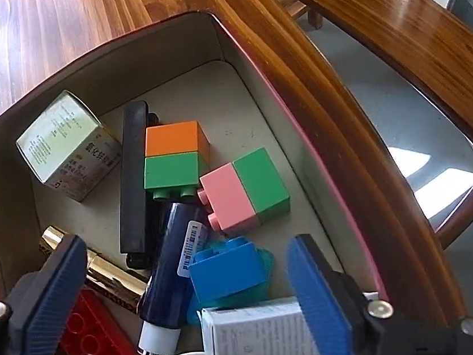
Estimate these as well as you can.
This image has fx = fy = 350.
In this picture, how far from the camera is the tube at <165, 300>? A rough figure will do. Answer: 17 centimetres
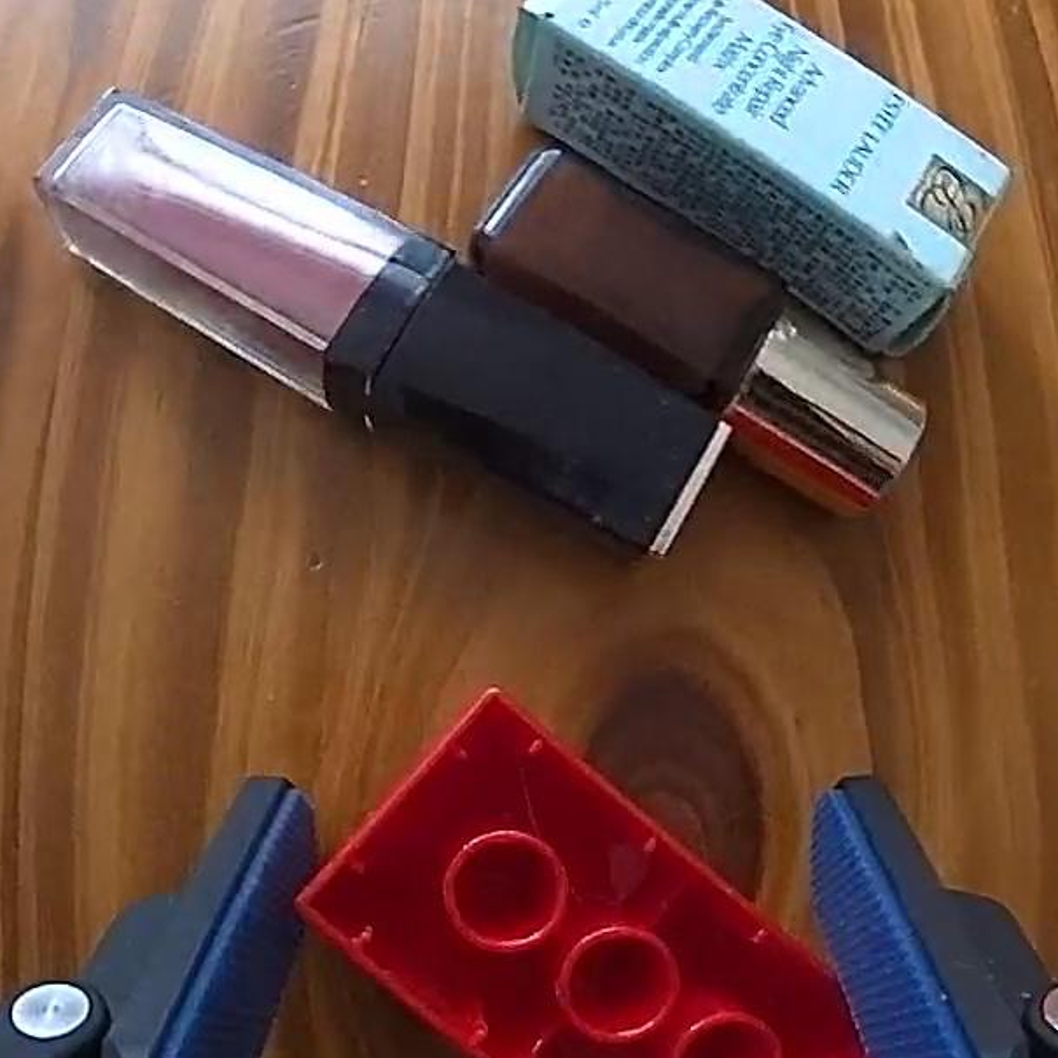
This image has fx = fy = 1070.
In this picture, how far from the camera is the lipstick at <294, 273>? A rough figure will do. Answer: 12 centimetres
